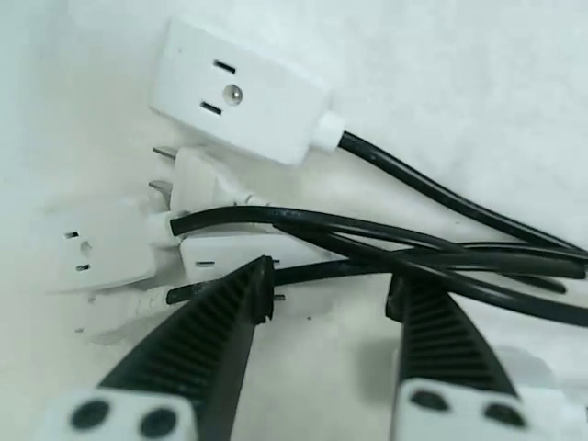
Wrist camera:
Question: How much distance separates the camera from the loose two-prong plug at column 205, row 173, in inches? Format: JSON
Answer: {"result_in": 5}

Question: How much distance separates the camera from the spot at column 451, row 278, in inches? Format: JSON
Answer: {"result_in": 4}

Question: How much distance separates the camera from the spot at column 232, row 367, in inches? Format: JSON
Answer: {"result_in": 4}

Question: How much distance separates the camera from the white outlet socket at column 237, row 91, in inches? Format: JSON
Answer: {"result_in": 5}

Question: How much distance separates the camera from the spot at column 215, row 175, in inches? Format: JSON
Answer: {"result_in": 5}

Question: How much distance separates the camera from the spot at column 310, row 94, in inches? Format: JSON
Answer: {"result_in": 4}

